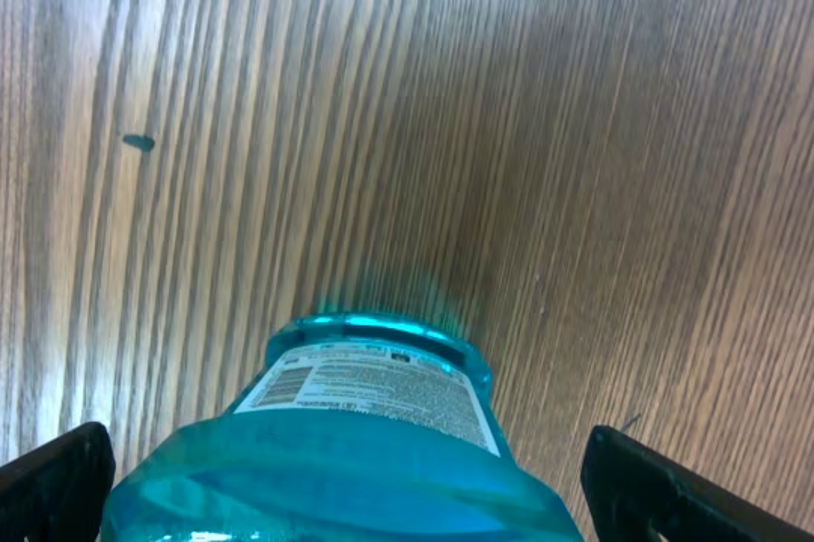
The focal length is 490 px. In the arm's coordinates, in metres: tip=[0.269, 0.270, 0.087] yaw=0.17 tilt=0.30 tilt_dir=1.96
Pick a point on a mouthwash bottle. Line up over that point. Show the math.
Mouthwash bottle: at (354, 452)
Spot straight below the gripper: (361, 352)
Offset right in the picture ≈ 0.003 m
Offset up in the picture ≈ 0.008 m (measured in the arm's xy plane; from this camera angle, the point appears below the landing spot)
Picture right, in the arm's axes = (cos(yaw), sin(yaw)) = (cos(0.17), sin(0.17)) = (0.986, 0.169)
Picture up, in the arm's axes = (-sin(yaw), cos(yaw)) = (-0.169, 0.986)
Move = offset right × picture right + offset up × picture up = 0.003 × (0.986, 0.169) + 0.008 × (-0.169, 0.986) = (0.002, 0.008) m
New position = tip + move = (0.269, 0.270) + (0.002, 0.008) = (0.271, 0.278) m
Distance to move = √(0.002² + 0.008²) = 0.008 m
Lined up before moving (within 0.02 m)? 0.008 < 0.02, so yes
